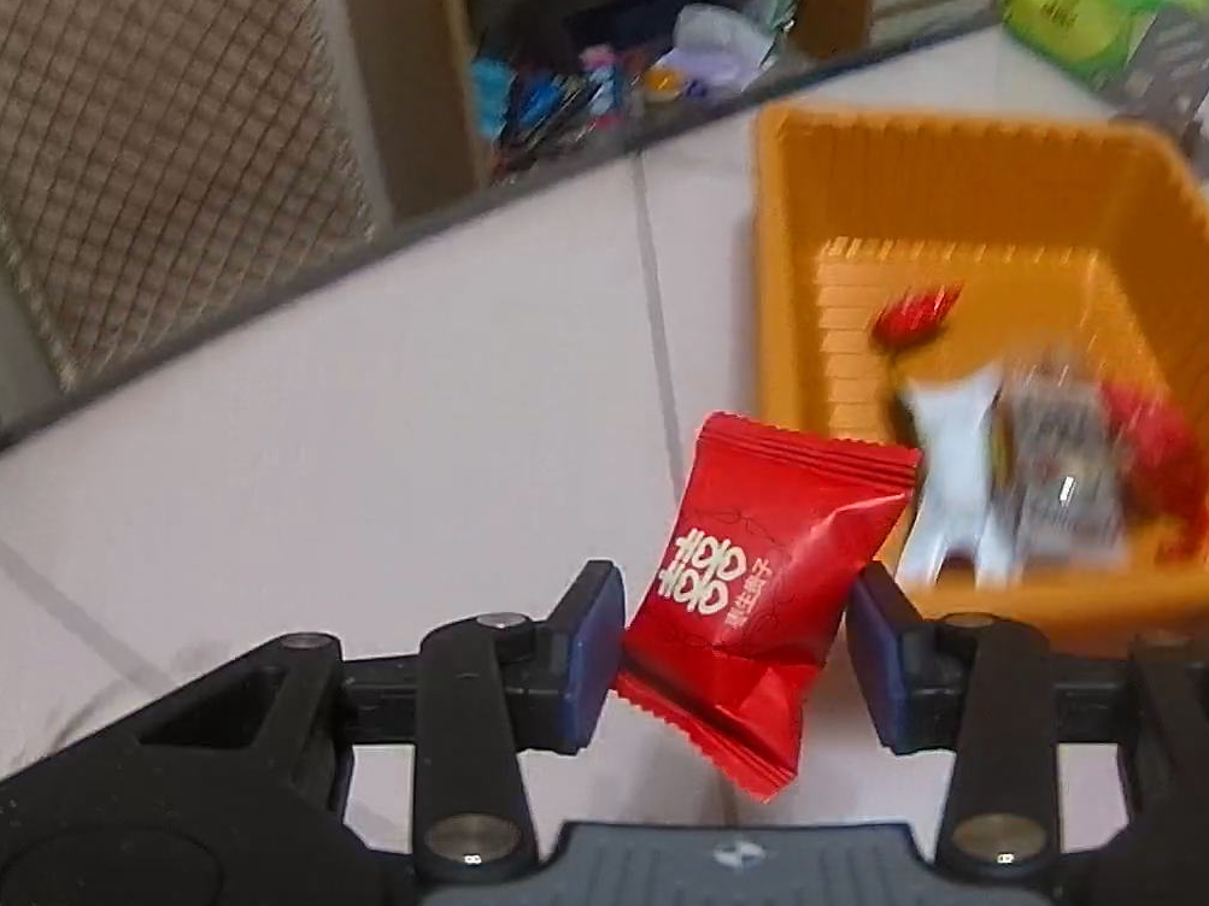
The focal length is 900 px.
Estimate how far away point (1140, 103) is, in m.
0.504
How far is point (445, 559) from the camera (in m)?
0.313
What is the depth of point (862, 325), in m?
0.405
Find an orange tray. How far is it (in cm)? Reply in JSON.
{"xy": [1078, 233], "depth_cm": 44.1}
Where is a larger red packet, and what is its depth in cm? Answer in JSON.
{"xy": [731, 635], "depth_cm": 14.4}
